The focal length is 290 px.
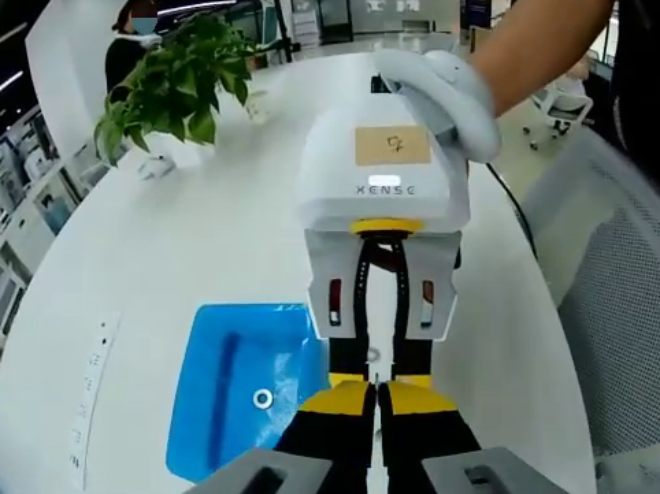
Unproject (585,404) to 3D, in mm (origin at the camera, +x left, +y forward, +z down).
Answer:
(-260, 177, 170)

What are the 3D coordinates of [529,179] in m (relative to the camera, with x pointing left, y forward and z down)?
(-1.246, 1.474, -0.440)

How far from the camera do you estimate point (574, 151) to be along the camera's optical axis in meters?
0.241

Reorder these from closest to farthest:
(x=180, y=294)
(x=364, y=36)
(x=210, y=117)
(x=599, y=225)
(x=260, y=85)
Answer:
(x=599, y=225) → (x=180, y=294) → (x=210, y=117) → (x=260, y=85) → (x=364, y=36)

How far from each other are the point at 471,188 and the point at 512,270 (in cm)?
16.2

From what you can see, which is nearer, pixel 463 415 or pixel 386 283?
pixel 463 415

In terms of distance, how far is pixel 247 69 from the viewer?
489 mm

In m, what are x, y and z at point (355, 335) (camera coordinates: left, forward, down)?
(-0.013, 0.154, 0.049)

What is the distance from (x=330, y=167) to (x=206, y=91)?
518 mm

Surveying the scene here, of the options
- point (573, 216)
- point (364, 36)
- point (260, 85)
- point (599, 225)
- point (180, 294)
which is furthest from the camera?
point (364, 36)

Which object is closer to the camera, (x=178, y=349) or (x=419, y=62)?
(x=419, y=62)

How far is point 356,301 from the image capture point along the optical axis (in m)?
0.156

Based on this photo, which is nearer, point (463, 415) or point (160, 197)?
point (463, 415)

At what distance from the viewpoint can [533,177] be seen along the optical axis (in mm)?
1490

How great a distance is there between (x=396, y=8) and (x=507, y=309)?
603.8cm

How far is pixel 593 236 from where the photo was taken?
23.7 cm

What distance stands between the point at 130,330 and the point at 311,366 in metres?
0.276

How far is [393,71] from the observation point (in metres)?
0.095

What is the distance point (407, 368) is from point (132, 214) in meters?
0.649

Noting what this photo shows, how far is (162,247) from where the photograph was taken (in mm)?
430

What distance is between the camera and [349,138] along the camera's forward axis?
0.306 ft

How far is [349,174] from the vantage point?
91 millimetres

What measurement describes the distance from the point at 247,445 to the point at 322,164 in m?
0.245
